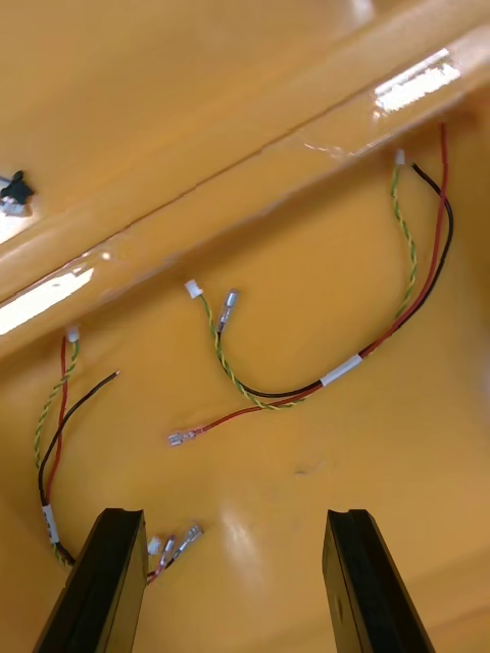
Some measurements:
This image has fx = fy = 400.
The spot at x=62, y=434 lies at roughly 21 centimetres from the camera.
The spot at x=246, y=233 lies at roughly 19 centimetres from the camera.
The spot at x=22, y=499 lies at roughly 22 centimetres from the camera.
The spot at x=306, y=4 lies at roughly 17 centimetres from the camera.
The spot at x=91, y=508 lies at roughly 22 centimetres from the camera.
